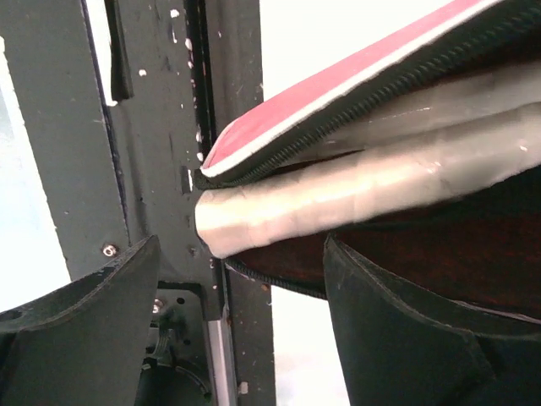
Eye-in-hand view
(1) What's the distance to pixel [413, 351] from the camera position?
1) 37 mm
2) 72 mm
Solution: 2
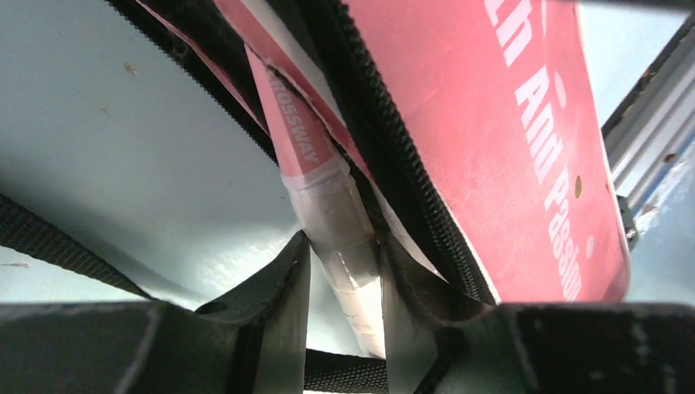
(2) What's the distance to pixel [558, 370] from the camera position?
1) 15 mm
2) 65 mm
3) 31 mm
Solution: 3
